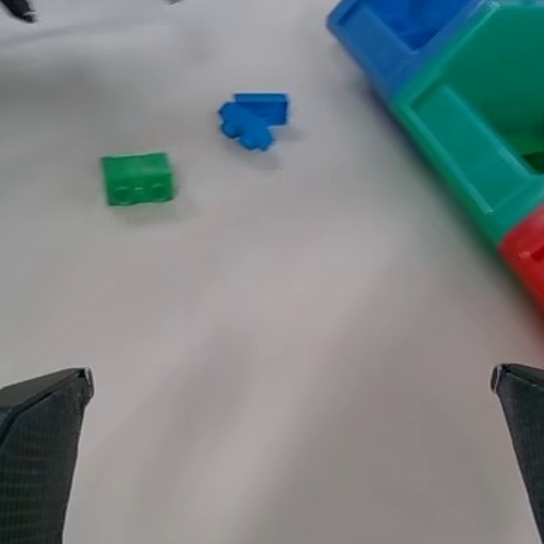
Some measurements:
the depth at the small blue block at pixel (x=244, y=126)?
A) 18.9 centimetres
B) 11.4 centimetres
C) 6.8 centimetres
D) 31.5 centimetres
-> D
Quick check: width of the green block at pixel (x=134, y=179)?
A) 1.7 centimetres
B) 3.0 centimetres
-> B
Give an estimate of the distance between the small blue block at pixel (x=244, y=126) and the green block at pixel (x=134, y=179).
A) 4.5 centimetres
B) 7.8 centimetres
-> B
